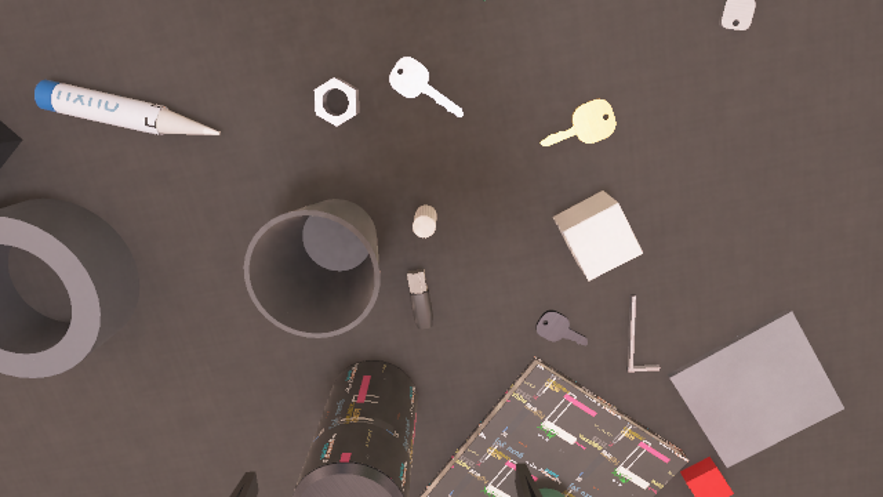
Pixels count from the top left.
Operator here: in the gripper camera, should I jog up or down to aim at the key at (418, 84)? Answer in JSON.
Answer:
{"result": "up"}
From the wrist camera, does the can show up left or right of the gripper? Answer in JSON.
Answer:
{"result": "left"}
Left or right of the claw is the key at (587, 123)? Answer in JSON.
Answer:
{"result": "right"}
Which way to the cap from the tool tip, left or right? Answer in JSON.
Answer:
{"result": "right"}
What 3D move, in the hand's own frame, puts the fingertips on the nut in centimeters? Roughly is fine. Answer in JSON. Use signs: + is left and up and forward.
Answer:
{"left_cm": 5, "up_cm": 7, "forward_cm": 25}
